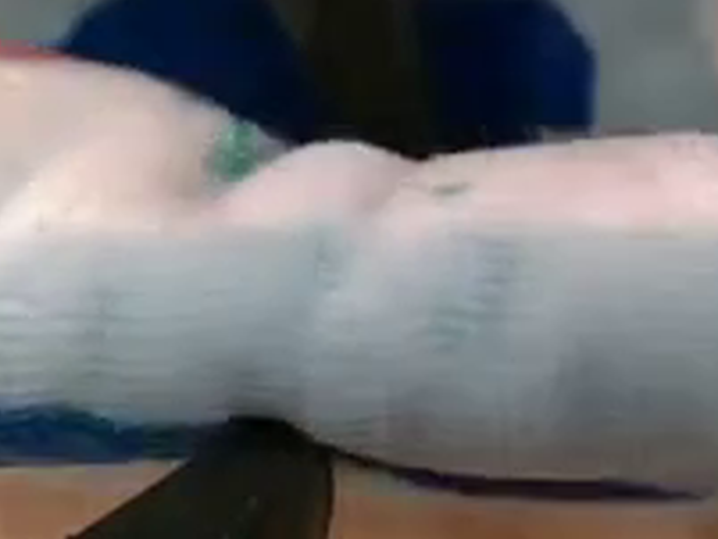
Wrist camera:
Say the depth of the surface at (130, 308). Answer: From the viewpoint of this photo, the surface at (130, 308) is 96 millimeters away.
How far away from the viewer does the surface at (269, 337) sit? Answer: The surface at (269, 337) sits 95 millimeters from the camera.
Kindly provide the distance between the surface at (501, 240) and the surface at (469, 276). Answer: From the surface at (501, 240) to the surface at (469, 276) it is 4 millimeters.
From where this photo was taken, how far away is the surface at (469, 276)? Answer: Relative to the camera, the surface at (469, 276) sits at a depth of 93 millimeters.
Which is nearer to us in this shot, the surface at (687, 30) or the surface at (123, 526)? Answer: From the camera's viewpoint, the closer of the surface at (687, 30) and the surface at (123, 526) is the surface at (123, 526).
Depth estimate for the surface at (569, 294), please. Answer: The estimated depth of the surface at (569, 294) from the camera is 91 millimeters.
